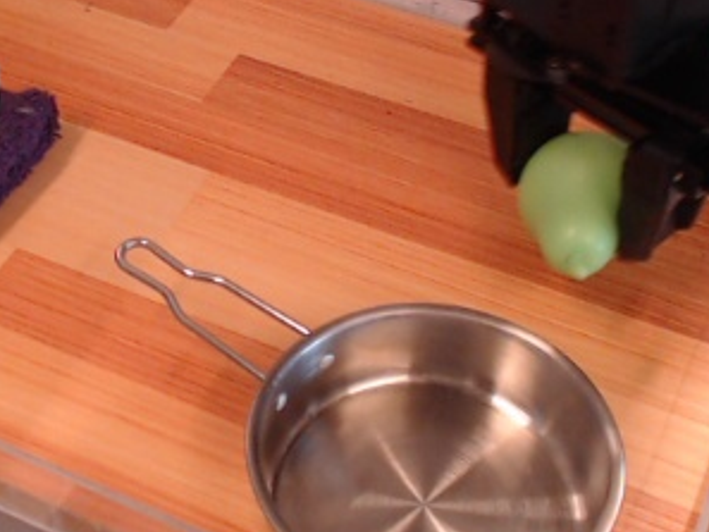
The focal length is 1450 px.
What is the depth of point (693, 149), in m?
0.396
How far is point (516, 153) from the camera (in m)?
0.455
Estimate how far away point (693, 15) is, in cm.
40.1
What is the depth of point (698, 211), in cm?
43.4
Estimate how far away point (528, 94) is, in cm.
43.9
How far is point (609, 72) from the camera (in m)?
0.398
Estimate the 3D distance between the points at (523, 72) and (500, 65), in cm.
0.7
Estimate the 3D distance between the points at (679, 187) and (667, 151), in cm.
1.3
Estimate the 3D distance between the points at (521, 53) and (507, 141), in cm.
3.3
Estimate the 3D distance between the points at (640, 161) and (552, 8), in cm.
4.9
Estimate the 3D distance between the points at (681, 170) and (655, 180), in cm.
0.8
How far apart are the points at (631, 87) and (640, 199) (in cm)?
3.6
